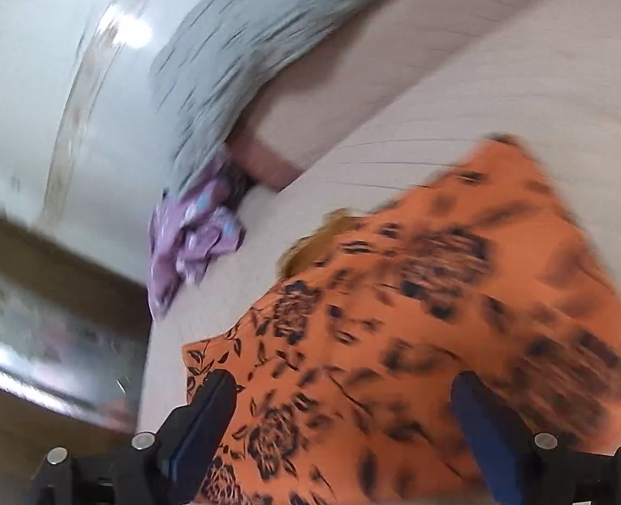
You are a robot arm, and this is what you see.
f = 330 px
> Depth check: which is nearer the camera, the surface at x=290, y=497 or the surface at x=356, y=277?
The surface at x=290, y=497.
> Which of the surface at x=462, y=180 and the surface at x=335, y=126 is the camera farther from?
The surface at x=335, y=126.
> Which lies at the greater depth: the surface at x=518, y=143 or the surface at x=189, y=149?
The surface at x=189, y=149.
> I'm wondering how far the surface at x=335, y=126 is from the surface at x=290, y=497. Give it in mm.
508 mm.
> Please report the distance between the lens and the surface at x=87, y=386. Give it in mm.
882 mm.
